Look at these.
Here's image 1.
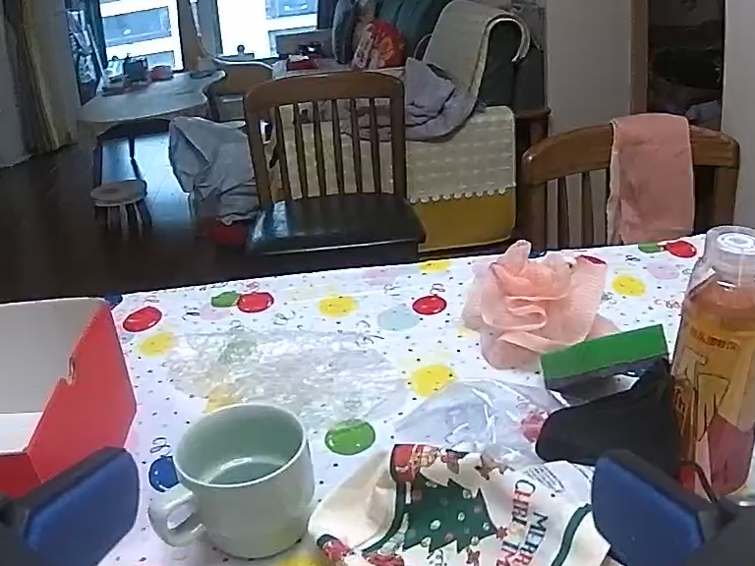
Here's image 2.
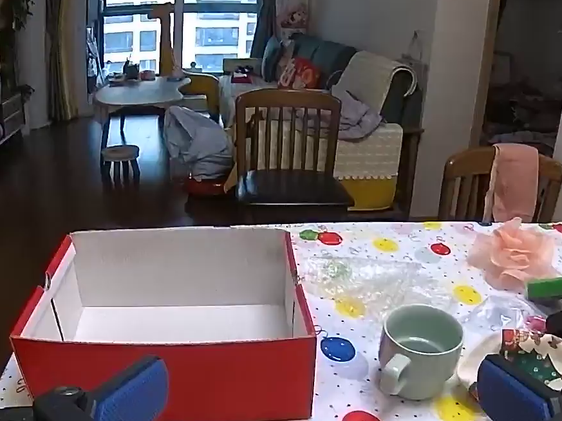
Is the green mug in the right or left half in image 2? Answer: right
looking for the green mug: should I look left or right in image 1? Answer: left
